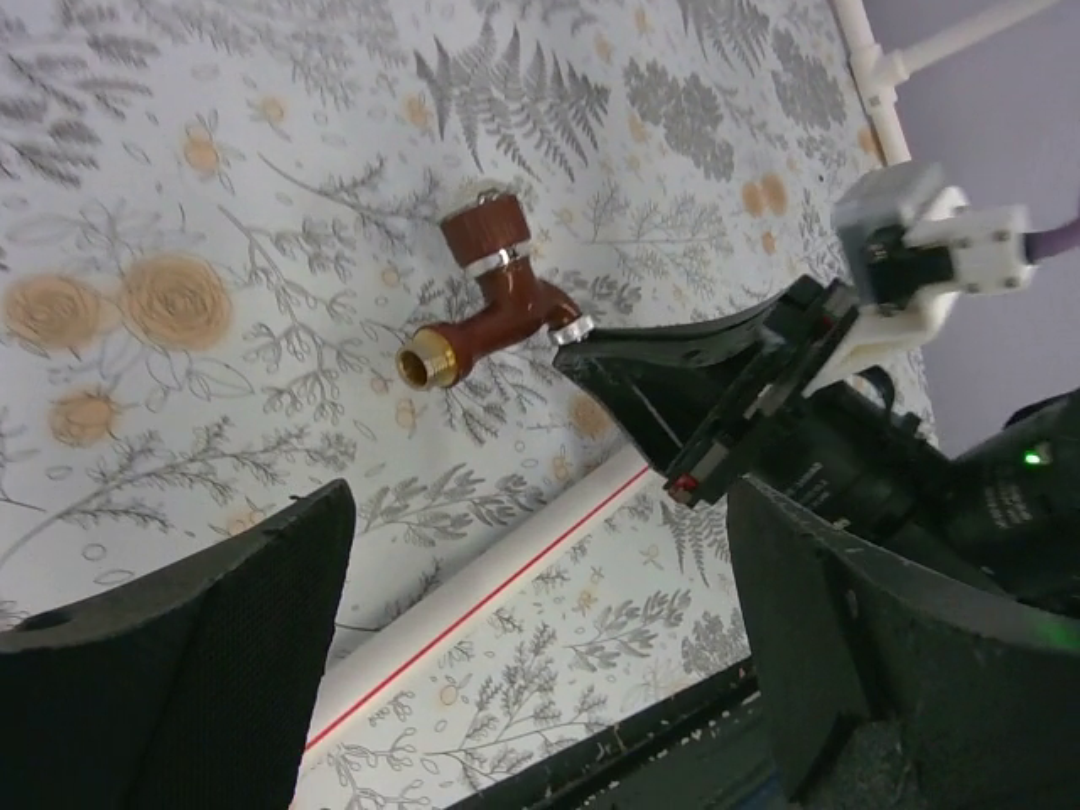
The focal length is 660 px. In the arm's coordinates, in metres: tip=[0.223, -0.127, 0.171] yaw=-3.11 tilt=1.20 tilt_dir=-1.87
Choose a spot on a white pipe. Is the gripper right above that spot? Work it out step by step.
White pipe: at (358, 682)
Going straight down, the gripper lands at: (287, 519)
Error right in the picture ≈ 0.026 m
Error up in the picture ≈ -0.065 m
Picture right, in the arm's axes = (cos(yaw), sin(yaw)) = (cos(-3.11), sin(-3.11)) = (-1.000, -0.032)
Picture up, in the arm's axes = (-sin(yaw), cos(yaw)) = (0.032, -1.000)
Move = error right × picture right + error up × picture up = 0.026 × (-1.000, -0.032) + (-0.065) × (0.032, -1.000) = (-0.028, 0.064) m
New position = tip + move = (0.223, -0.127) + (-0.028, 0.064) = (0.195, -0.063) m
Distance to move = √((-0.028)² + 0.064²) = 0.070 m
Lined up (within 0.02 m)? 0.070 ≥ 0.02, so no
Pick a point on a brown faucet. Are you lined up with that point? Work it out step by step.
Brown faucet: at (485, 235)
Going straight down, the gripper lands at: (287, 519)
Error right in the picture ≈ 0.052 m
Error up in the picture ≈ 0.118 m
Picture right, in the arm's axes = (cos(yaw), sin(yaw)) = (cos(-3.11), sin(-3.11)) = (-1.000, -0.032)
Picture up, in the arm's axes = (-sin(yaw), cos(yaw)) = (0.032, -1.000)
Move = error right × picture right + error up × picture up = 0.052 × (-1.000, -0.032) + 0.118 × (0.032, -1.000) = (-0.048, -0.120) m
New position = tip + move = (0.223, -0.127) + (-0.048, -0.120) = (0.175, -0.247) m
Distance to move = √((-0.048)² + (-0.120)²) = 0.129 m
Lined up (within 0.02 m)? 0.129 ≥ 0.02, so no
